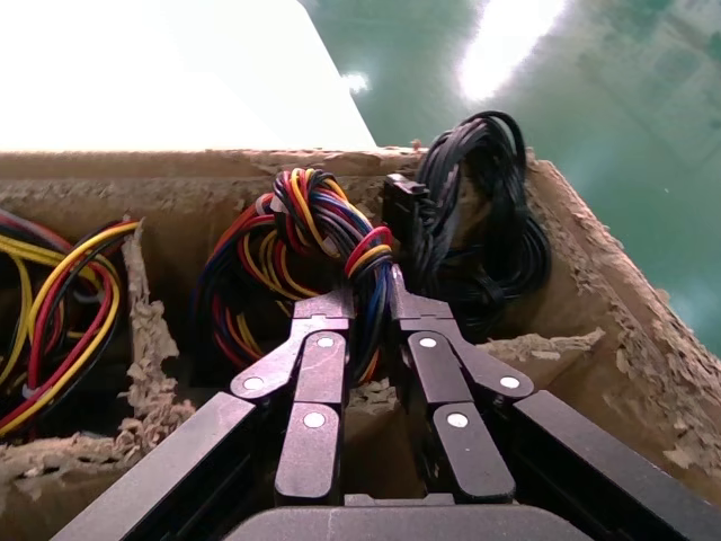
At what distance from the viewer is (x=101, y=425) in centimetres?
15.4

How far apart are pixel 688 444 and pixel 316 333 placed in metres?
0.136

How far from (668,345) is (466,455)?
0.137 m

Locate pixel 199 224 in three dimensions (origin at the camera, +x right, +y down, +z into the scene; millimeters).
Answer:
(-63, -18, 190)

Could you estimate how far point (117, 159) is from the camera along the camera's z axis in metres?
0.168

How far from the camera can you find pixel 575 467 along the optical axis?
0.271 feet

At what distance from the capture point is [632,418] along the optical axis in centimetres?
18.3

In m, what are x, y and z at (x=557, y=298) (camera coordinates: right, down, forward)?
(0.085, 0.012, 0.218)

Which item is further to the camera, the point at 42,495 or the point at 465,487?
the point at 42,495

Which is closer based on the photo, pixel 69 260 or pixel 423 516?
pixel 423 516

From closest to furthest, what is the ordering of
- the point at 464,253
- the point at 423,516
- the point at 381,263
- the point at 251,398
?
1. the point at 423,516
2. the point at 251,398
3. the point at 381,263
4. the point at 464,253

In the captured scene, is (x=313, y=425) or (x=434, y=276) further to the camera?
(x=434, y=276)

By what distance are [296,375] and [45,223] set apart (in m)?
0.117

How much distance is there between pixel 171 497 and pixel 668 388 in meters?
0.172

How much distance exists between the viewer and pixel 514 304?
23.6 centimetres

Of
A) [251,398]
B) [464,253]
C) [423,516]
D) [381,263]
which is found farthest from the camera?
[464,253]

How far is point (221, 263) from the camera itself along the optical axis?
6.50 inches

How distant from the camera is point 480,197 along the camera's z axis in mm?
225

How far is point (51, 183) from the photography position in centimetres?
16.0

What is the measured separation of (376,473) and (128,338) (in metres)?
0.106

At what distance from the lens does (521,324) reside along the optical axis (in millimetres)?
234

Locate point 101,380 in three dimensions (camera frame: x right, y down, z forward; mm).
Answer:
(-87, 37, 160)

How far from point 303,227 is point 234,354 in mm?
56
